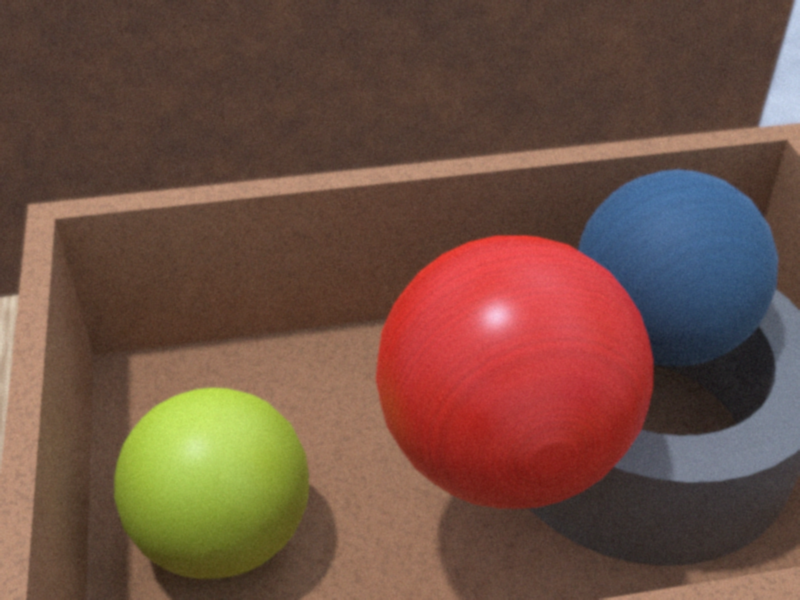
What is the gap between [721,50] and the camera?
89.3 cm

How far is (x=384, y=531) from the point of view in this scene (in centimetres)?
37.6

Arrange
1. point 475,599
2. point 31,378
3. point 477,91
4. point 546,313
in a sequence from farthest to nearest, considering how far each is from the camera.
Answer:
point 477,91 → point 475,599 → point 31,378 → point 546,313

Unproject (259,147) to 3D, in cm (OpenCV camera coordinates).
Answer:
(-11.2, -12.2, 85.7)

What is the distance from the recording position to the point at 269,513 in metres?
0.33

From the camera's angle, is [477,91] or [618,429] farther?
[477,91]

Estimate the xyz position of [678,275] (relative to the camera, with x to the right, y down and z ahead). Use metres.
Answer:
(0.087, -0.008, 0.335)

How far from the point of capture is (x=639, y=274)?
0.34 metres

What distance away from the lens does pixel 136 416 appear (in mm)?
413

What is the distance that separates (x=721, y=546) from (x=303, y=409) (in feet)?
0.53

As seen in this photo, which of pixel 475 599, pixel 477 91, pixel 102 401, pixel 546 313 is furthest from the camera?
pixel 477 91

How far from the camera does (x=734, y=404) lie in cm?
41.1

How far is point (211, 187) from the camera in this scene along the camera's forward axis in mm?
398

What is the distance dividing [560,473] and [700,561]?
10.5 centimetres

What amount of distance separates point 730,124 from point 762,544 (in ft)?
2.13

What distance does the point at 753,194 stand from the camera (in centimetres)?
43.9

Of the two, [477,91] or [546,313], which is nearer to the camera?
[546,313]

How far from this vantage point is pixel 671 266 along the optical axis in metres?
0.34

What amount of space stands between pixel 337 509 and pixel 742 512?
0.453ft

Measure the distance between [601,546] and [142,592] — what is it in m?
0.16

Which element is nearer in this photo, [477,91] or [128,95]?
[128,95]

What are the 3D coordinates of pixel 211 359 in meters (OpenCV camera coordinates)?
(-0.076, 0.024, 0.434)

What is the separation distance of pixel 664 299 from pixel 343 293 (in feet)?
0.47
